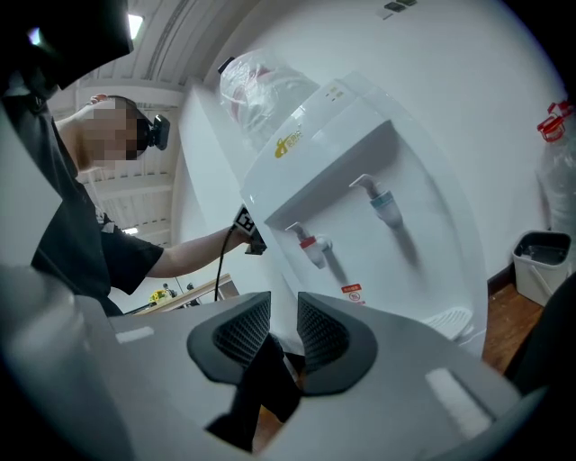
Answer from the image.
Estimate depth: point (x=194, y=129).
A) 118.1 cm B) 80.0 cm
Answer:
B
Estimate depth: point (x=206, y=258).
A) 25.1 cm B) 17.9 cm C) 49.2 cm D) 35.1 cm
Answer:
D
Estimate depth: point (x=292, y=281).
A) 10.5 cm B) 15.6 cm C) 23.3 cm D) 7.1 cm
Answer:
C
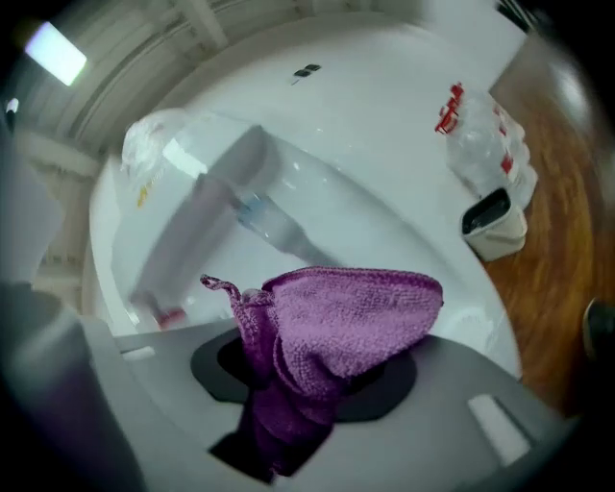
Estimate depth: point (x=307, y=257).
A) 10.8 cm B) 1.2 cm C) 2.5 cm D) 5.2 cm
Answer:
A
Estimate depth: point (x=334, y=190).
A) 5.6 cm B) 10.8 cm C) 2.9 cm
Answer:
B
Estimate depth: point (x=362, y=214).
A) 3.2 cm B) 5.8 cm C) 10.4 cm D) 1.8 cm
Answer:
C
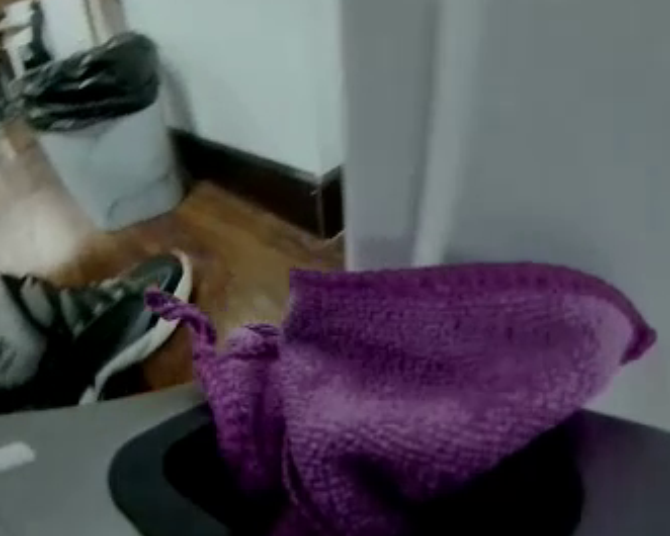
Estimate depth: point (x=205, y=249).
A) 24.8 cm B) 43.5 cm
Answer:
B
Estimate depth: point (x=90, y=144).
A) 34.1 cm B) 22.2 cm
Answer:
A
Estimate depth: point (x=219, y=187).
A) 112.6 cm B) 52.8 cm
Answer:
B
